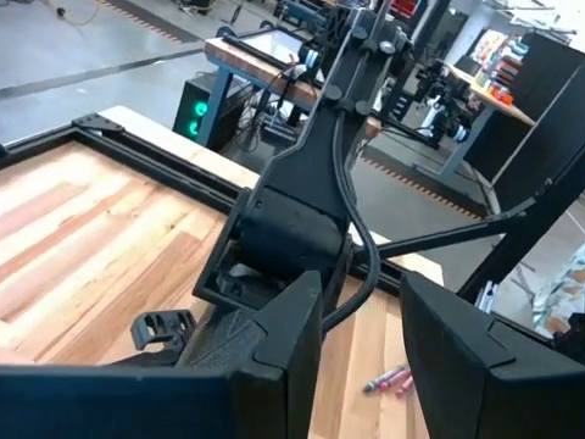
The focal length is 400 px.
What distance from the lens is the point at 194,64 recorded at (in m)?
4.065

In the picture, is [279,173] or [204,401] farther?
[279,173]

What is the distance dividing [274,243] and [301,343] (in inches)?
6.56

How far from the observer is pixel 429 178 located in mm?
4141

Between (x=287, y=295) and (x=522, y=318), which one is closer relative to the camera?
(x=287, y=295)

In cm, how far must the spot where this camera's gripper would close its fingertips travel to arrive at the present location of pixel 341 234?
13.4

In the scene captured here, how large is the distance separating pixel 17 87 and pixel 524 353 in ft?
9.940

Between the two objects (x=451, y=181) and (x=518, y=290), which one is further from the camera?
(x=451, y=181)

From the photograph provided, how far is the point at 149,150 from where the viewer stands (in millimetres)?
736

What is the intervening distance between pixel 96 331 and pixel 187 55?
13.893 feet

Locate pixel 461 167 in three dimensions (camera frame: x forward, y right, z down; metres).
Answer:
(4.403, 1.952, -0.599)

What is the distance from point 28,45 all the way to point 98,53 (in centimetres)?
48.6

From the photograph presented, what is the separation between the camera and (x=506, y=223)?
0.587 m

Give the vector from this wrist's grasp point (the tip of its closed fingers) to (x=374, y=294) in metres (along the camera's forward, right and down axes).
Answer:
(0.565, 0.123, 0.110)

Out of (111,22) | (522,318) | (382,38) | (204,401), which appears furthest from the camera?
(111,22)

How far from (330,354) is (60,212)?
0.409 m

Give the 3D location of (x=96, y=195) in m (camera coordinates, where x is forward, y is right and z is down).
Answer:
(0.609, -0.287, -0.035)

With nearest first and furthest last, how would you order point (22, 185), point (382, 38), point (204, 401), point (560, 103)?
point (204, 401)
point (382, 38)
point (22, 185)
point (560, 103)

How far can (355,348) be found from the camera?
21.81 inches

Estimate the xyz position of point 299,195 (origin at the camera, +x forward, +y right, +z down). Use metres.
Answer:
(0.245, 0.005, -0.015)

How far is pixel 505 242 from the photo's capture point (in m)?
0.613

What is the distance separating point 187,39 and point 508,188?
3916 millimetres

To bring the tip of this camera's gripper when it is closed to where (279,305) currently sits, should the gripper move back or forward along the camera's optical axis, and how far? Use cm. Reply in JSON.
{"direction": "back", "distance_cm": 2.7}

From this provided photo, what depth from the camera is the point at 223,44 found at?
165.6 centimetres

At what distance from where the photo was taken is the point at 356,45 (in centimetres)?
29.8

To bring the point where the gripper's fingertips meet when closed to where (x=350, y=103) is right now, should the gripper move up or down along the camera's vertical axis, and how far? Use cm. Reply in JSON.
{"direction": "up", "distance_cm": 10.3}

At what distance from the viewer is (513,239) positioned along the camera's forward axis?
602 mm
